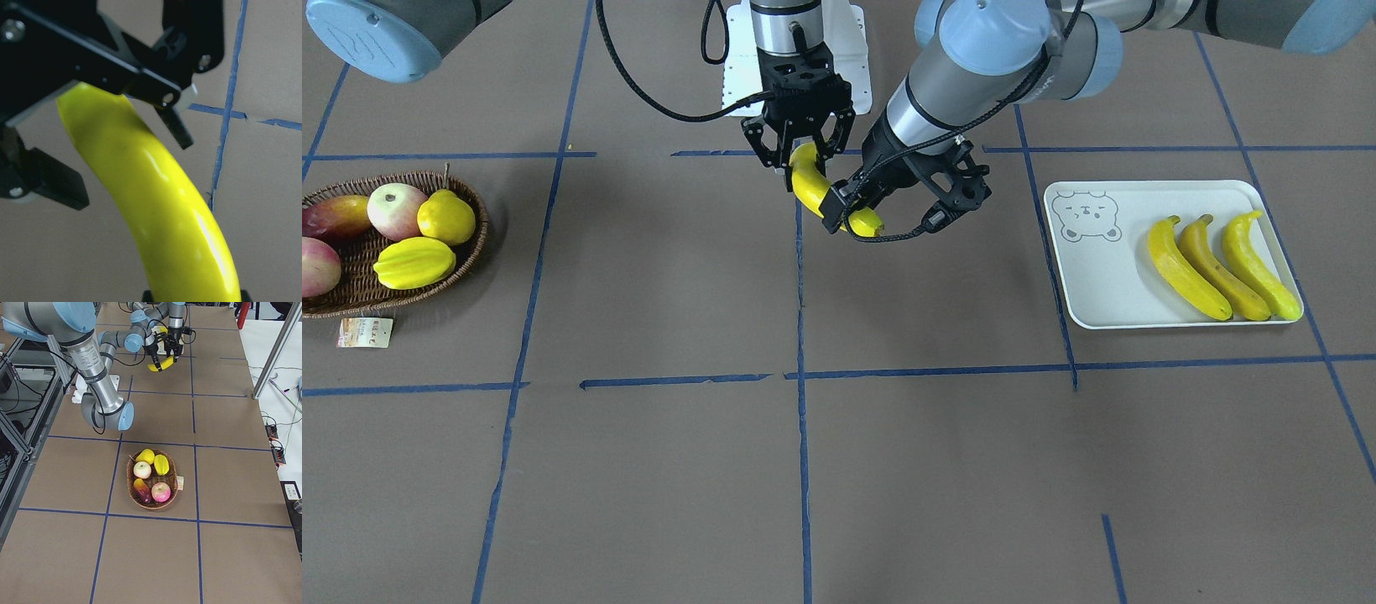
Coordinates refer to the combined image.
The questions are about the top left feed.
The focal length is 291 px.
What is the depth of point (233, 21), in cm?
42.7
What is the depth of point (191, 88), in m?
0.127
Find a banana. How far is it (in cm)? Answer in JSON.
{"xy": [156, 189], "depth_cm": 12.1}
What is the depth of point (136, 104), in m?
0.382
